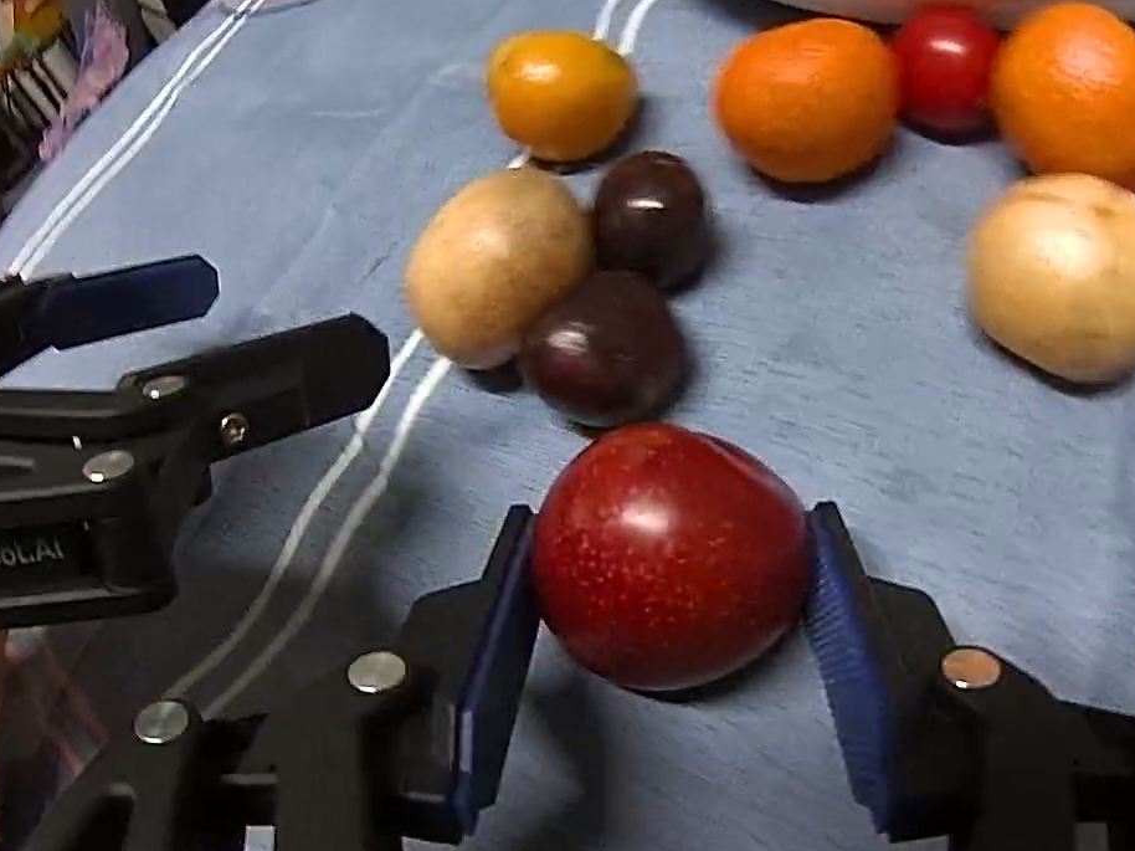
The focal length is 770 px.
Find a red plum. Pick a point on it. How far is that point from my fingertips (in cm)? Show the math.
Where the fingertips would meet: at (684, 543), depth ≈ 12.9 cm
Red plum: at (671, 555), depth ≈ 9.7 cm
Ahead = object depth - fingertip depth = 9.7 - 12.9 = -3.2 cm
Right of the fingertips ≈ -0.2 cm
Down from the fingertips ≈ -0.7 cm
Distance = √(ahead² + right² + down²) = √((-3.2)² + (-0.2)² + (-0.7)²) = 3.3 cm
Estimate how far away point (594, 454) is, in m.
0.11
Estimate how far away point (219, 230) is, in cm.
25.0
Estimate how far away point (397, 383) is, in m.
0.18
